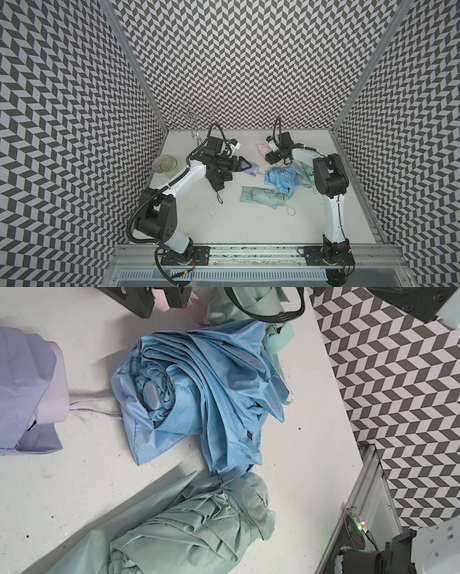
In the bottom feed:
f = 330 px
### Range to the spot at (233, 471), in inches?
14.1 inches

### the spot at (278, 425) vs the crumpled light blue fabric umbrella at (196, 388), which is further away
the spot at (278, 425)

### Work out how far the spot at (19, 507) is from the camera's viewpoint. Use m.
0.213 metres

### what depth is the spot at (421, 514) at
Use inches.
30.9 inches

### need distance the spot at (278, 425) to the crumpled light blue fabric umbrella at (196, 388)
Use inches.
8.7 inches

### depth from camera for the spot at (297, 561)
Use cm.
47.0 centimetres

